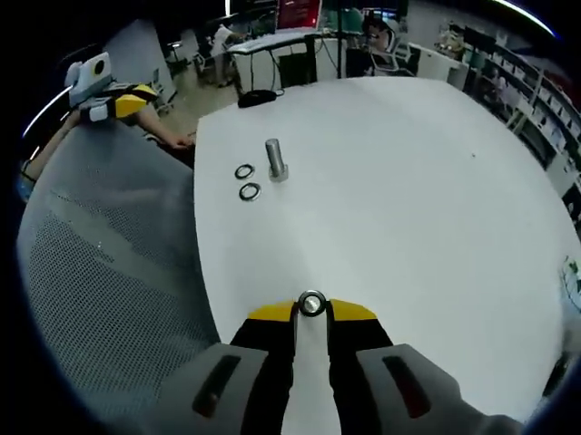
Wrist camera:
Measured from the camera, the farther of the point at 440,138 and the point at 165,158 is the point at 440,138.
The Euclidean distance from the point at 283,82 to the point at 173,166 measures 219.4 cm.
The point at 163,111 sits 311.1 cm from the camera.
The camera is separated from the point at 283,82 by 188.4 cm.
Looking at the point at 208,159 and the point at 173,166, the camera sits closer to the point at 173,166.
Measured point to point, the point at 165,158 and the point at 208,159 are 9.5 cm apart.
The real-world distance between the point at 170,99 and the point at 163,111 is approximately 34.1 cm.
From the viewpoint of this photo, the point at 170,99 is 301.9 cm away.
